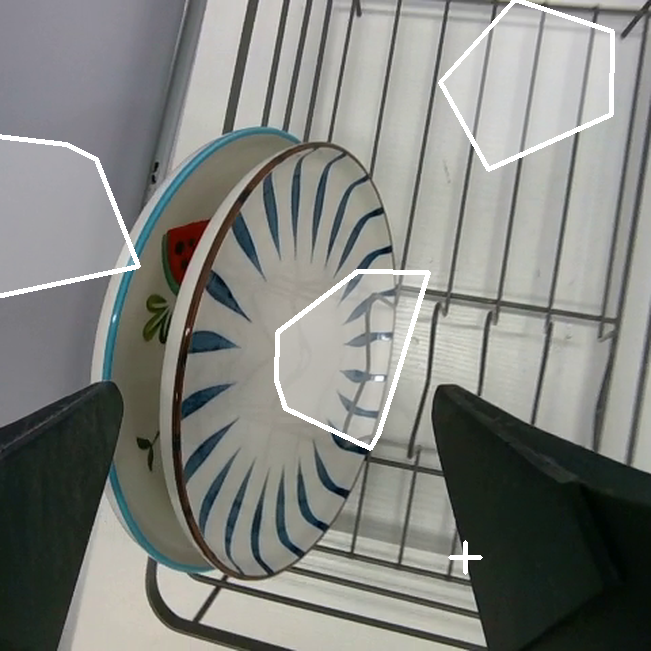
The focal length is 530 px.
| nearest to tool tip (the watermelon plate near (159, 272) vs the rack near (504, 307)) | the watermelon plate |
